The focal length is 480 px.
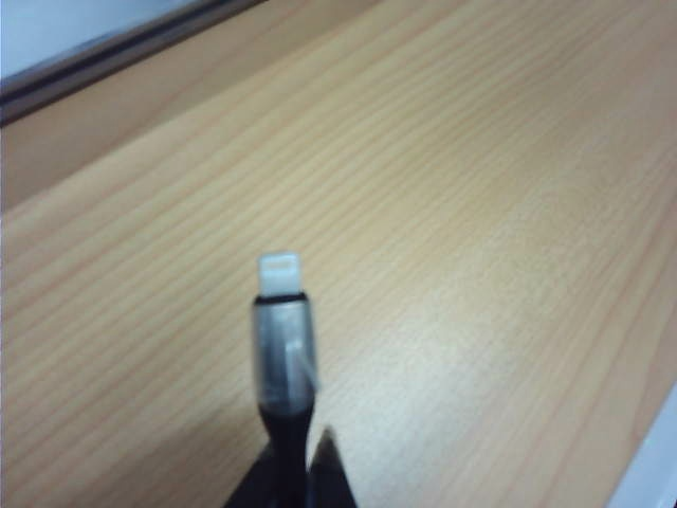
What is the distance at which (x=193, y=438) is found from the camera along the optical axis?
0.393ft

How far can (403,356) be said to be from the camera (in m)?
0.146

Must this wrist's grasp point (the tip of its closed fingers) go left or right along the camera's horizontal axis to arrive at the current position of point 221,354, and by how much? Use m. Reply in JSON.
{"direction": "left", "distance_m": 0.024}

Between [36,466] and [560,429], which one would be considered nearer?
[36,466]

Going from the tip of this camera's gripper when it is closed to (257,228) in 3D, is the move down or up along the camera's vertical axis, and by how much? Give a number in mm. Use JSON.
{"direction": "up", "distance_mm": 46}

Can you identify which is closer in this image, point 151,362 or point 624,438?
point 151,362

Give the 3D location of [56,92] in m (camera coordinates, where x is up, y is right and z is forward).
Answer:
(0.043, -0.076, 0.126)

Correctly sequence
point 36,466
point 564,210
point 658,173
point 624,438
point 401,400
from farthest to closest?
1. point 658,173
2. point 564,210
3. point 624,438
4. point 401,400
5. point 36,466

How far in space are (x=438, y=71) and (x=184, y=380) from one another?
141mm

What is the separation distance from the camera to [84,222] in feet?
0.411

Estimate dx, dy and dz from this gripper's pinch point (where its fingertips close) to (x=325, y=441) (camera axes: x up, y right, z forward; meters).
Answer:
(-0.013, 0.003, 0.036)

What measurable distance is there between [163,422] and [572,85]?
0.669 ft

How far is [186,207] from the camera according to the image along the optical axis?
0.445 ft

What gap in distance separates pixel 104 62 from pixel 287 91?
54mm

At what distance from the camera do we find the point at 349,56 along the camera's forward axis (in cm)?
17.1

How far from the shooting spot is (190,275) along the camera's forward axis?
13.1 centimetres

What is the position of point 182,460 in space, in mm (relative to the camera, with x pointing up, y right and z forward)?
(-50, -40, 118)

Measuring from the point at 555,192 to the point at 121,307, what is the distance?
15.7 cm

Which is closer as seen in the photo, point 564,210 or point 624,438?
point 624,438

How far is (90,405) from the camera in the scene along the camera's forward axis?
0.114 m

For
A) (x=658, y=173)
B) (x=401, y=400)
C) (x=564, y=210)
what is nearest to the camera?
(x=401, y=400)

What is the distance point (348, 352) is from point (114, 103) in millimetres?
98

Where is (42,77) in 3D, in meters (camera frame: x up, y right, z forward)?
(0.043, -0.074, 0.117)

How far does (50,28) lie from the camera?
0.117 metres

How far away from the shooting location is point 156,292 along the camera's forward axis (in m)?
0.126

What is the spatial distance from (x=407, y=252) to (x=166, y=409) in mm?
84

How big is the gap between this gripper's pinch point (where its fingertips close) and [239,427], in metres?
0.035
